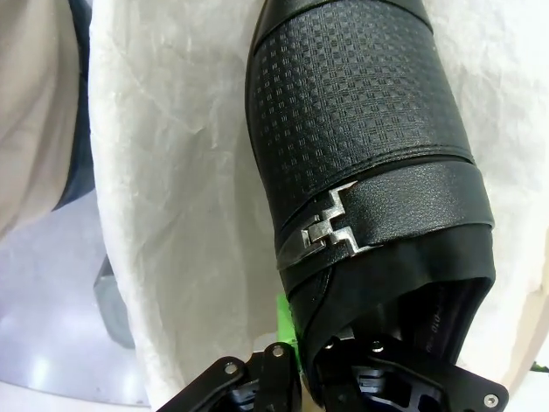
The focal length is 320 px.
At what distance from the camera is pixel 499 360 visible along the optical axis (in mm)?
356

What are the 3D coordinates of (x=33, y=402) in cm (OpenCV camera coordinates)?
(-169.2, 136.8, 143.0)

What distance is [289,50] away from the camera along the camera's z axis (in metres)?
0.11

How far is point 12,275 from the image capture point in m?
1.14

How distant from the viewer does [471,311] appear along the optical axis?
4.07 inches

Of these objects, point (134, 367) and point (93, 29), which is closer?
point (93, 29)

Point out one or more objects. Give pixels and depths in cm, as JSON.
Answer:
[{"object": "shoe", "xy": [362, 117], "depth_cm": 10.1}]

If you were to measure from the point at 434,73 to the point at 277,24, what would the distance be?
66mm

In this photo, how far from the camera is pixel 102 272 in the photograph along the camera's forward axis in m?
0.78

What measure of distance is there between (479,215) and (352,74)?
6.5 cm

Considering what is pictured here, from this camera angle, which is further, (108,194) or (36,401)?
(36,401)

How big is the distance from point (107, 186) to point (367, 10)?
0.12 metres

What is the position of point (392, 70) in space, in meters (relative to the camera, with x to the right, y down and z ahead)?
(0.042, -0.049, 0.102)

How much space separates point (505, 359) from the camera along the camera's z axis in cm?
36.0

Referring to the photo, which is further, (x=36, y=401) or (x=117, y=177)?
(x=36, y=401)

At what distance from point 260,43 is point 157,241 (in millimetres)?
99

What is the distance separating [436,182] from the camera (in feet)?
0.29

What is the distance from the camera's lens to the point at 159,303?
13.7 cm
